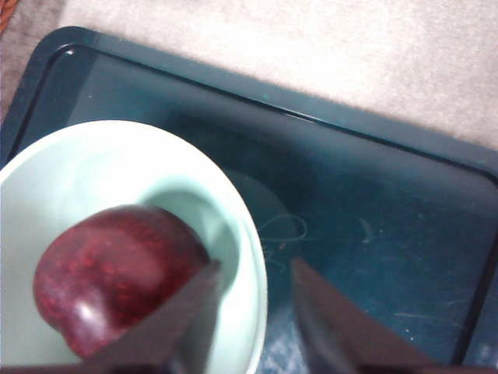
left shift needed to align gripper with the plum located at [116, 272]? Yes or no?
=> yes
